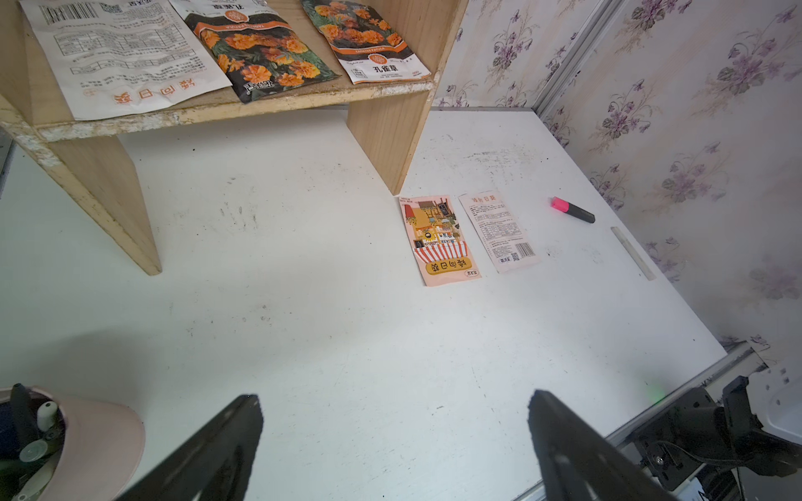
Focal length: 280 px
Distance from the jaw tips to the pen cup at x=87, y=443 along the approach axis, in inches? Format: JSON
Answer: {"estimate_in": 2.4}
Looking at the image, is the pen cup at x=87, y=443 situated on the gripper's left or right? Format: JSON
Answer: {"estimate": "left"}
